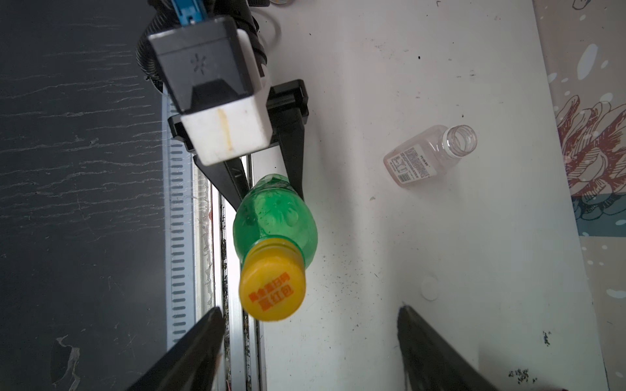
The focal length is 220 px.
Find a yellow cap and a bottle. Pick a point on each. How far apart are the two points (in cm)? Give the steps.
Yellow cap: pixel (272, 284), depth ≈ 9.4 cm
Bottle: pixel (424, 156), depth ≈ 32.3 cm
Difference in the image plane ≈ 20.3 cm
Depth difference = 32.3 − 9.4 = 22.9 cm
Distance = √(difference in the image plane² + depth difference²) = √(20.3² + 22.9²) = 30.6 cm
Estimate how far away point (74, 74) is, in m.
0.343
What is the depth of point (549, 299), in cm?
46.3
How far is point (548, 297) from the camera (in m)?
0.463
